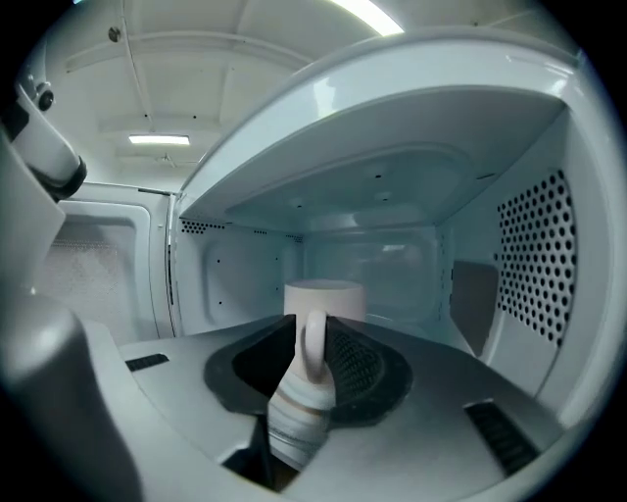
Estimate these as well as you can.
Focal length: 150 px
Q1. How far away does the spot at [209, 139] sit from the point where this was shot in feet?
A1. approximately 7.1 ft

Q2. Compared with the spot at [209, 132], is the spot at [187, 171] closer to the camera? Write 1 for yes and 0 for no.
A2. 0

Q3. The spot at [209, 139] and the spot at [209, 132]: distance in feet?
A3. approximately 1.2 ft

